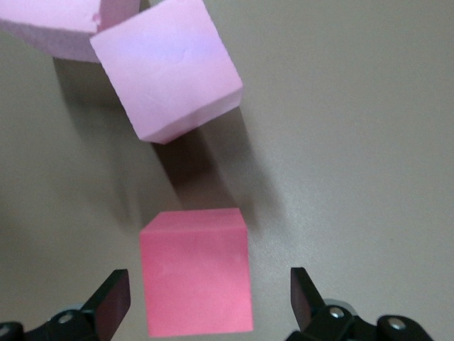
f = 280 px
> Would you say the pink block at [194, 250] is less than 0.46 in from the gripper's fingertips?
no
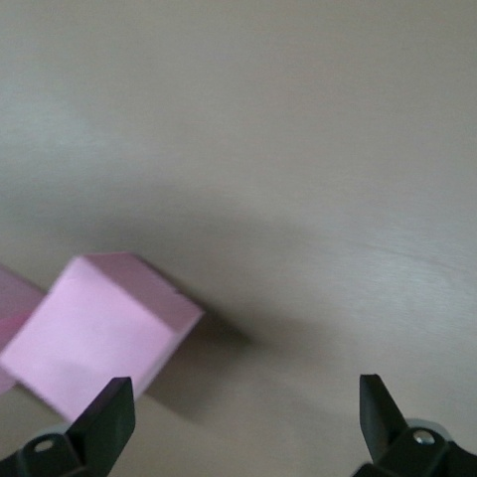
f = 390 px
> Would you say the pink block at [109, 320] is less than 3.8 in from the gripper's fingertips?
yes
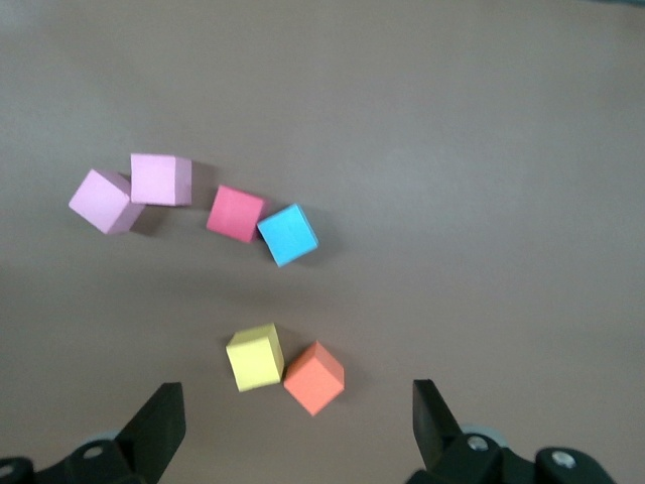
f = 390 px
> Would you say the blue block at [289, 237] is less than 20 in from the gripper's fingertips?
yes
